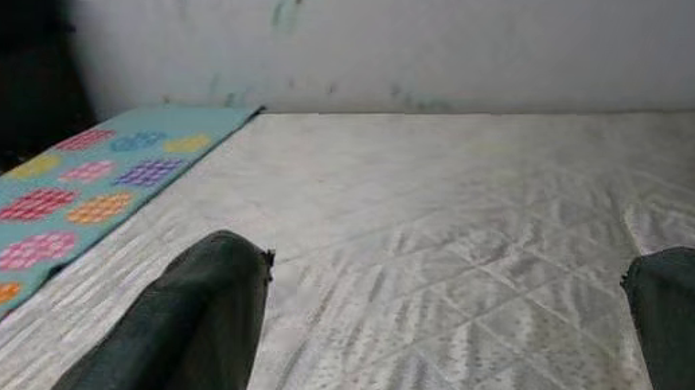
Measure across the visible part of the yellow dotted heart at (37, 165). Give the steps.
Physical size ≈ 11.4 cm
Opposite edges: (14, 177), (57, 156)
Apparent size = √((57 − 14)² + (177 − 156)²) = 48 px
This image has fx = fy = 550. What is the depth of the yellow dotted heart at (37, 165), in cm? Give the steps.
Depth = focal length × physical size ÷ apparent size = 550 × 11.4 ÷ 48 = 130.6 cm
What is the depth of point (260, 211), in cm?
106.6
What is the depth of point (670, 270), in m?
0.090
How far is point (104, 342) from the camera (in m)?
0.065
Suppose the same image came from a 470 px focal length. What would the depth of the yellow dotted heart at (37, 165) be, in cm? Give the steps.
Depth = focal length × physical size ÷ apparent size = 470 × 11.4 ÷ 48 = 111.6 cm
